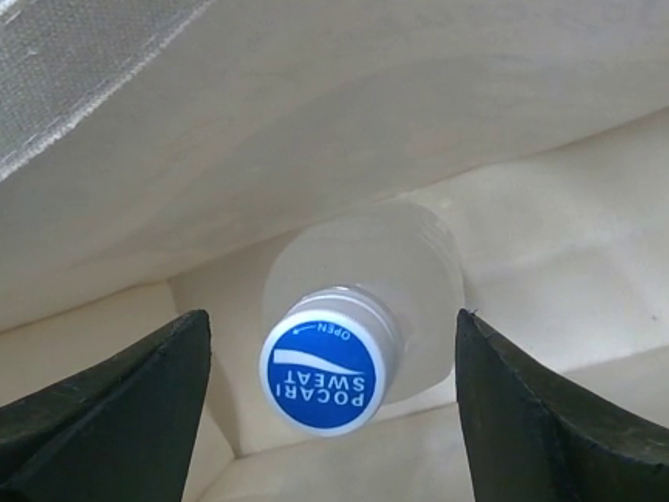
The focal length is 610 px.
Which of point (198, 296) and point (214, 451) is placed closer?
point (214, 451)

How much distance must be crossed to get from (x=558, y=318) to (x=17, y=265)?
259 mm

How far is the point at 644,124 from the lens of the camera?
29.9cm

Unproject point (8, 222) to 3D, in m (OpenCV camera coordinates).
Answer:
(-0.073, -0.006, 0.137)

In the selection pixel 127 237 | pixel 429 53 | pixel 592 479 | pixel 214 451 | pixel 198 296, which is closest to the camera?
pixel 592 479

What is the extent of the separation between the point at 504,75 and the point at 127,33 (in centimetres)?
11.4

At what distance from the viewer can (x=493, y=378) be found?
104 mm

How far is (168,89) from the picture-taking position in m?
0.124

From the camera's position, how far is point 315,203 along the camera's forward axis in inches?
11.87

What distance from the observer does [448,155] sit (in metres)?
0.274

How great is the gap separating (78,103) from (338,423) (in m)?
0.084

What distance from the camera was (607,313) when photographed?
316 mm

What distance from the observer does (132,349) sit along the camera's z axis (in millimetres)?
114

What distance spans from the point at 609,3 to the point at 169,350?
118 millimetres

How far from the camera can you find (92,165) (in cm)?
13.4

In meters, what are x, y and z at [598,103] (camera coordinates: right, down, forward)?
(0.091, -0.051, 0.205)

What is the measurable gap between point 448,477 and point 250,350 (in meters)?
0.139

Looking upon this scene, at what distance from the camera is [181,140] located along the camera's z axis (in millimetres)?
152

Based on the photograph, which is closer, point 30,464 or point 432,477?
point 30,464

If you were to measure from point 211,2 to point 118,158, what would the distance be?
0.048m

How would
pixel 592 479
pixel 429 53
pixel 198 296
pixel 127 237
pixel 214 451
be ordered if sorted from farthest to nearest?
1. pixel 198 296
2. pixel 214 451
3. pixel 127 237
4. pixel 429 53
5. pixel 592 479

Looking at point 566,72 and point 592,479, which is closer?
point 592,479

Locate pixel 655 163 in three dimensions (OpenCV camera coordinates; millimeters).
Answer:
(162, -44, 301)
